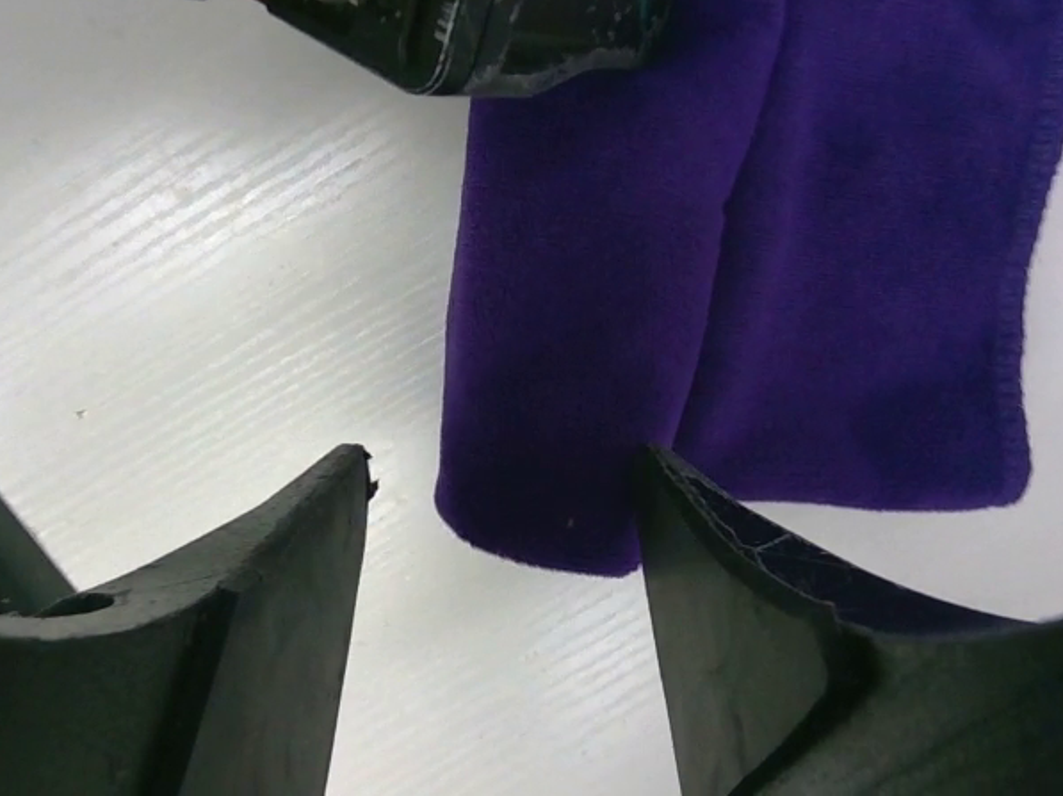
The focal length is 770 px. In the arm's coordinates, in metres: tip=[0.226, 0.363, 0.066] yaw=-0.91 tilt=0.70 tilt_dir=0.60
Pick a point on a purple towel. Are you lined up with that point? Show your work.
Purple towel: pixel (748, 225)
Going straight down, the gripper lands at: (495, 435)
Gap right in the picture ≈ 0.060 m
Gap up in the picture ≈ 0.045 m
Picture right, in the arm's axes = (cos(yaw), sin(yaw)) = (cos(-0.91), sin(-0.91)) = (0.614, -0.790)
Picture up, in the arm's axes = (-sin(yaw), cos(yaw)) = (0.790, 0.614)
Move = gap right * picture right + gap up * picture up = 0.060 * (0.614, -0.790) + 0.045 * (0.790, 0.614) = (0.072, -0.020) m
Target = tip + move = (0.226, 0.363) + (0.072, -0.020) = (0.298, 0.343) m
Length of the move = sqrt(0.072^2 + (-0.020)^2) = 0.075 m
Lined up (within 0.02 m)? 0.075 >= 0.02, so no
